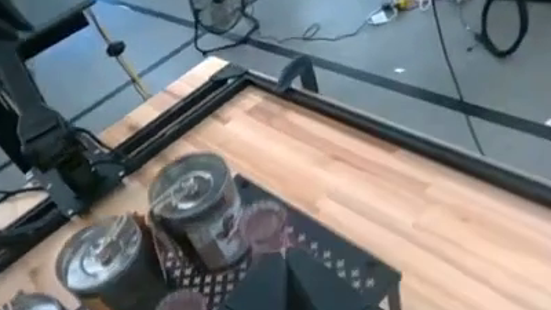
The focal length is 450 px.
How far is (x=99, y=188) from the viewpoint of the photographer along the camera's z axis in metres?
0.75

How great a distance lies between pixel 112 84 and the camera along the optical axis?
3.16 meters

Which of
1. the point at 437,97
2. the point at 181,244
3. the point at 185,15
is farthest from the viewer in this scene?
the point at 185,15

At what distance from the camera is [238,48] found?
3.05 m

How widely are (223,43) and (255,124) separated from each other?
2.49m

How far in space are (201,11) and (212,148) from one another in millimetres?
2720

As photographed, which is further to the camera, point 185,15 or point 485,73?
point 185,15

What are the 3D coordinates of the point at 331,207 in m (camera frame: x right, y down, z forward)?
(0.076, 0.073, 0.625)

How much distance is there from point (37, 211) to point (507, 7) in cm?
250.5

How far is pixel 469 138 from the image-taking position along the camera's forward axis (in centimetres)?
187.8

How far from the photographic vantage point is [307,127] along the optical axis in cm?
76.6

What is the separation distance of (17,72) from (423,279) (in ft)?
2.21

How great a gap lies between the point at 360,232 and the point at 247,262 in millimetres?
210

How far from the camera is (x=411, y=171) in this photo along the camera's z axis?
63.7 cm

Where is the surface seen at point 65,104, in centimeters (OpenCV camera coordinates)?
(-151.1, -36.6, 314.4)

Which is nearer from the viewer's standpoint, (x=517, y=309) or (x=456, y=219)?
(x=517, y=309)

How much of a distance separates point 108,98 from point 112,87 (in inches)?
5.48

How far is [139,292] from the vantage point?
1.153ft

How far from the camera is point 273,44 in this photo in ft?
9.72

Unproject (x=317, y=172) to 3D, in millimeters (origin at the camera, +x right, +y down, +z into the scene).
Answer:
(62, 28, 682)

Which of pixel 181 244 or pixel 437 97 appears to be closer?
pixel 181 244

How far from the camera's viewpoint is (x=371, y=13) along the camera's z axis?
2.91 m

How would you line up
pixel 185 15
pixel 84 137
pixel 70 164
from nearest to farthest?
pixel 70 164 < pixel 84 137 < pixel 185 15
